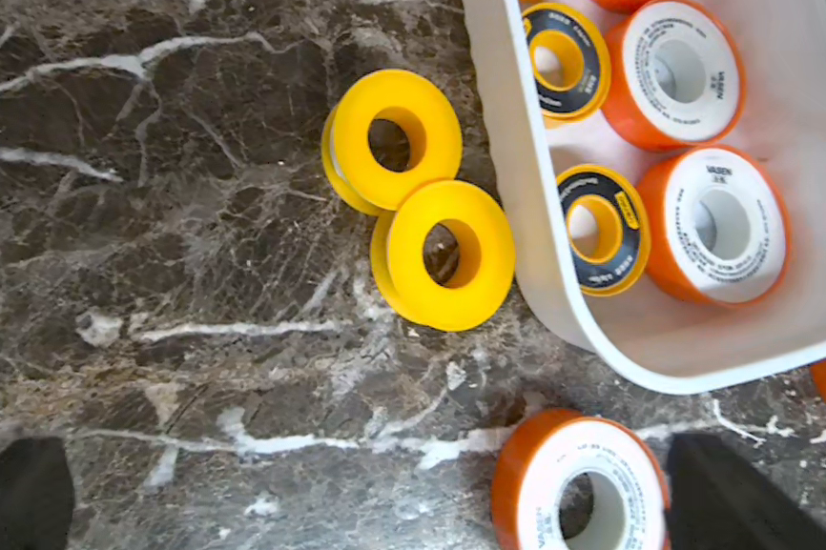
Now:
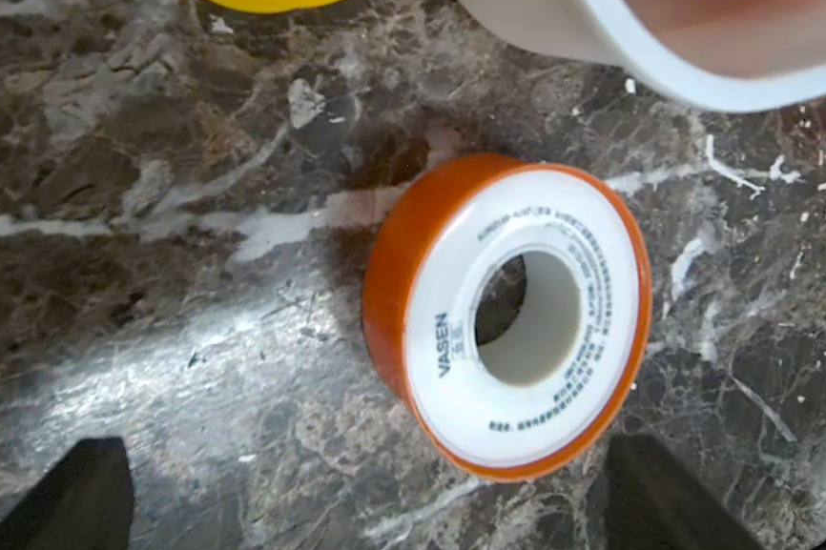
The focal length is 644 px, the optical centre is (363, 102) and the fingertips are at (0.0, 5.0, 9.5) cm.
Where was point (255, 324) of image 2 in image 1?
[429, 509]
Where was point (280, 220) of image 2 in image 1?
[443, 445]
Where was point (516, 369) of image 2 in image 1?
out of view
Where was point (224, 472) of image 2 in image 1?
out of view
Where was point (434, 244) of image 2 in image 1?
[530, 464]
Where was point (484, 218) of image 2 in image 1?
[559, 449]
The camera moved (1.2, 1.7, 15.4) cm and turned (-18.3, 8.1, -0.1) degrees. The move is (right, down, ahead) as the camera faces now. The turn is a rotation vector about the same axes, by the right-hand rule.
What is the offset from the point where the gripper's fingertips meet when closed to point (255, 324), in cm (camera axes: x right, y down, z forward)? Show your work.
In image 1: (429, 509)
Lens distortion: small
With the camera's turn undone = (429, 509) rotated by (18.3, -8.1, 0.1) degrees = (334, 261)
Parallax in x = 334 - 255 = 79 px
Pixels from centre = 334 - 363 = -29 px
Depth = (focal length * move right - pixels from centre * move ahead) / parallax = (644 * 1.2 - (-29) * 15.4) / 79 = (772.8 - (-446.6)) / 79 = 1219.4 / 79 = 15.4 cm
Right of the camera ≈ -2.6 cm
Down from the camera ≈ 5.0 cm
From the fingertips = (right, down, depth) - fingertips = (-2.6, 5.0, 15.4) - (0.0, 5.0, 9.5) = (-2.6, 0.0, 5.9) cm
Would closing now pinch that exact spot? no
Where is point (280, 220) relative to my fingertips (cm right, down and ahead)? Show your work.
In image 1: (443, 445)
Lens distortion: small
With the camera's turn undone = (443, 445) rotated by (18.3, -8.1, 0.1) degrees = (347, 211)
Parallax in x = 347 - 280 = 67 px
Pixels from centre = 347 - 363 = -16 px
Depth = (focal length * move right - pixels from centre * move ahead) / parallax = (644 * 1.2 - (-16) * 15.4) / 67 = (772.8 - (-246.4)) / 67 = 1019.2 / 67 = 15.2 cm
Right of the camera ≈ -1.9 cm
Down from the camera ≈ 2.6 cm
From the fingertips = (right, down, depth) - fingertips = (-1.9, 2.6, 15.2) - (0.0, 5.0, 9.5) = (-1.9, -2.4, 5.7) cm
Would closing now pinch that exact spot? no
